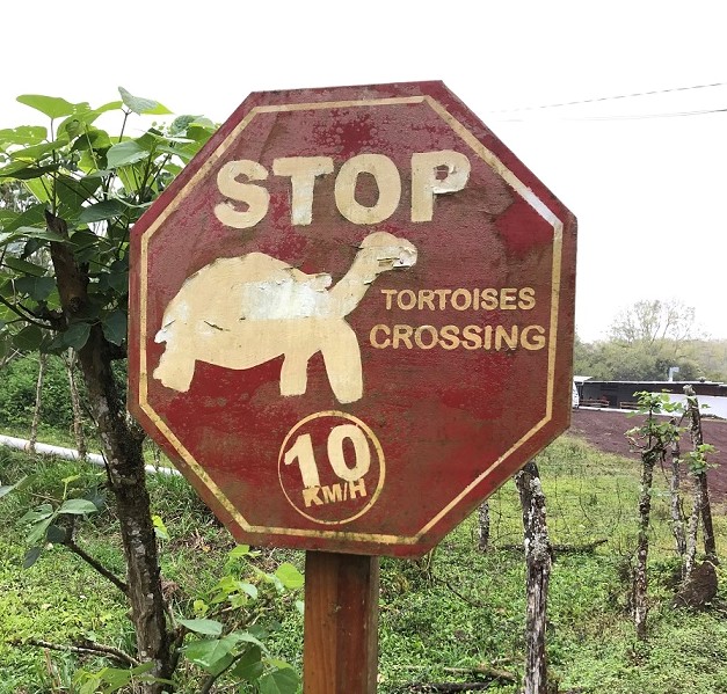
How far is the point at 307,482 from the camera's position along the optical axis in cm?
73

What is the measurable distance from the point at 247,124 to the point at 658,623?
3.82 metres

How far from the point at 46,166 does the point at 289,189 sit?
1.72 ft

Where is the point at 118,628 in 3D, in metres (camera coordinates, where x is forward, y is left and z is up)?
(3.02, 1.17, -1.35)

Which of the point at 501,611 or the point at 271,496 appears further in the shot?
the point at 501,611

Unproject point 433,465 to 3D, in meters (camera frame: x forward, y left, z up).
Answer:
(0.70, -0.08, -0.13)

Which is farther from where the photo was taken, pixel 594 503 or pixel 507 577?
pixel 594 503

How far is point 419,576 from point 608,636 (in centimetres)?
113

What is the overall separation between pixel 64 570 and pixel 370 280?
149 inches

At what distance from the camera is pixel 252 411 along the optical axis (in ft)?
2.49

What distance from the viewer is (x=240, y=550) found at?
1.32 metres

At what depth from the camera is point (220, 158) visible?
31.2 inches

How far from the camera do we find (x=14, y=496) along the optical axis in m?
4.68

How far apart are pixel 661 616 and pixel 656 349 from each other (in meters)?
27.1

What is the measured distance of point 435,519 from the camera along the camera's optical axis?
0.70 m

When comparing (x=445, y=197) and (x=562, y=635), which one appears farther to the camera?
(x=562, y=635)

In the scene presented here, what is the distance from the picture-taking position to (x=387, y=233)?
729 millimetres

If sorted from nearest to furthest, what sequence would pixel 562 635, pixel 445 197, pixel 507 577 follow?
pixel 445 197 < pixel 562 635 < pixel 507 577

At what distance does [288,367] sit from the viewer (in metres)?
0.75

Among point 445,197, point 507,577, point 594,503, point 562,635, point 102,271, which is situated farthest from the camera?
point 594,503

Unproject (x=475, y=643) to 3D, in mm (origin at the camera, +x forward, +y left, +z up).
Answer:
(3275, -585, -1545)

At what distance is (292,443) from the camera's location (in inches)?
29.2

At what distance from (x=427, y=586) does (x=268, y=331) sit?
353 centimetres
